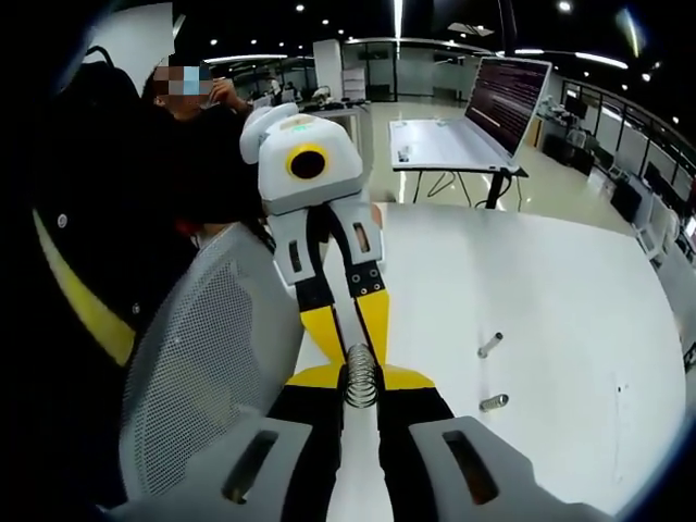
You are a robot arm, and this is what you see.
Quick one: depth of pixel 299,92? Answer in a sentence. Relative to the camera, pixel 299,92 sits at a depth of 193.5 inches.
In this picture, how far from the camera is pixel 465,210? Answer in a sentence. The camera's distance to pixel 465,210 comes out to 19.7 inches.
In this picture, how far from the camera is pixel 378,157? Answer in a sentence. In camera coordinates, pixel 378,157 has a depth of 103.2 inches.
